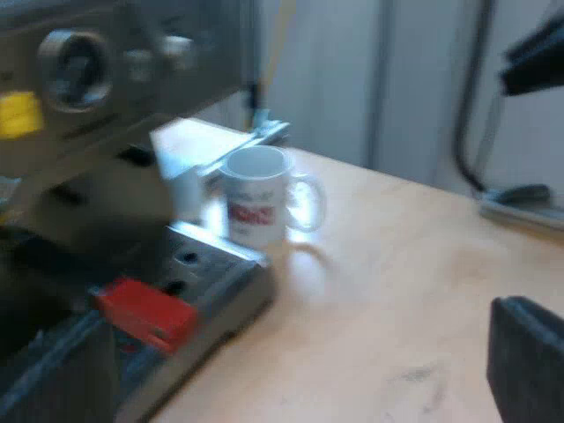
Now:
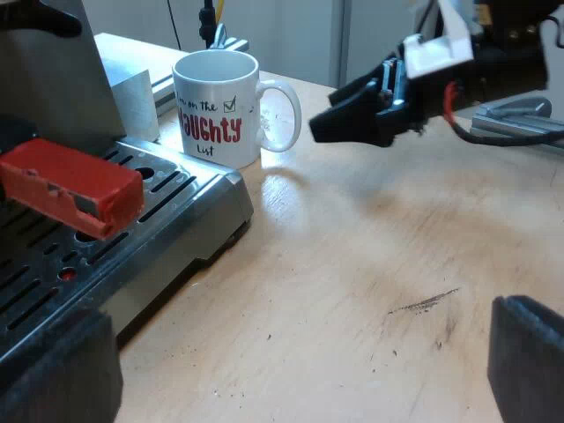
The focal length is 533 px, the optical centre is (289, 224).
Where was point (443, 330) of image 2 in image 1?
[433, 398]
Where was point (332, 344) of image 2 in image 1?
[338, 408]
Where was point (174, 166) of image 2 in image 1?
[216, 251]
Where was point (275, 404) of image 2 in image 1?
out of view
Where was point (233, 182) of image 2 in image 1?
[263, 267]
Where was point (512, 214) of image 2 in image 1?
[503, 294]
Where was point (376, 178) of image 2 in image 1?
[387, 257]
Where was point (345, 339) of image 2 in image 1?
[348, 404]
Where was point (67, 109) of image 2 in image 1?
[134, 208]
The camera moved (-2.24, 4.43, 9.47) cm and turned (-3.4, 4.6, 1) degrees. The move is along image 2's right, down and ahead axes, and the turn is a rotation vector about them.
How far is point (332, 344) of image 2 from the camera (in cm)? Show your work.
In image 1: (338, 408)
Lens distortion: small
With the camera's turn undone = (338, 408) rotated by (3.4, -4.6, -1) degrees = (297, 372)
Disparity in x = 297 - 332 = -35 px
Pixels from centre = 297 - 289 = 8 px
Depth = (focal length · move right - pixels from centre · move ahead) / disparity = (533 · (-2.24) - 8 · 9.47) / (-35) = (-1193.92 - 75.76) / (-35) = -1269.68 / (-35) = 36.3 cm
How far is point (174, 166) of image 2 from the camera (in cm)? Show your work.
In image 1: (216, 251)
Lens distortion: small
With the camera's turn undone = (216, 251) rotated by (3.4, -4.6, -1) degrees = (172, 221)
Disparity in y = 221 - 166 = 55 px
Pixels from centre = 221 - 224 = -3 px
Depth = (focal length · move down - pixels from centre · move ahead) / disparity = (533 · 4.43 - (-3) · 9.47) / 55 = (2361.19 - (-28.41)) / 55 = 2389.6 / 55 = 43.4 cm
